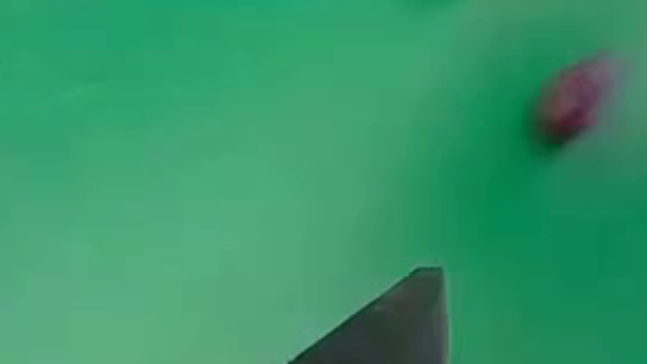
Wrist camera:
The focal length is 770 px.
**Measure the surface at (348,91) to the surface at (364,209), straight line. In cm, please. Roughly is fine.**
About 5 cm.

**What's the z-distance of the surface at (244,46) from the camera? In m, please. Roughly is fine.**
Maybe 0.30 m.

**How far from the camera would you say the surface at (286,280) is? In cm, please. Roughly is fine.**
Looks like 26 cm.

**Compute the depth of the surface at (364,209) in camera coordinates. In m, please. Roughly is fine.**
0.28 m or so.

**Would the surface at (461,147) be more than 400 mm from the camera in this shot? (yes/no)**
No

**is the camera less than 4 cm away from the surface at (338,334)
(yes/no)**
No

